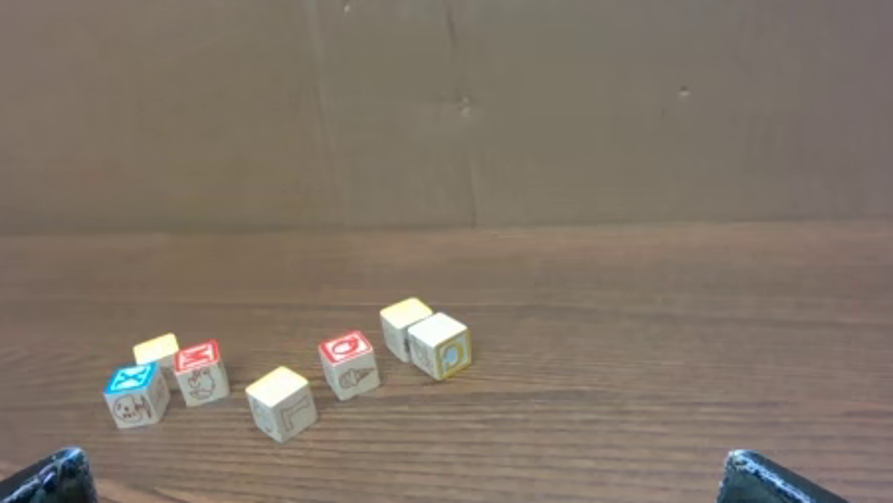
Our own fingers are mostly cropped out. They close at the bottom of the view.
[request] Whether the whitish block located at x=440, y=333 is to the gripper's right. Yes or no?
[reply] yes
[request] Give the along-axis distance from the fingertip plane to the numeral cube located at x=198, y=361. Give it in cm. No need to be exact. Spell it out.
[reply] thirty centimetres
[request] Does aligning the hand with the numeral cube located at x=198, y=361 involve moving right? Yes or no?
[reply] no
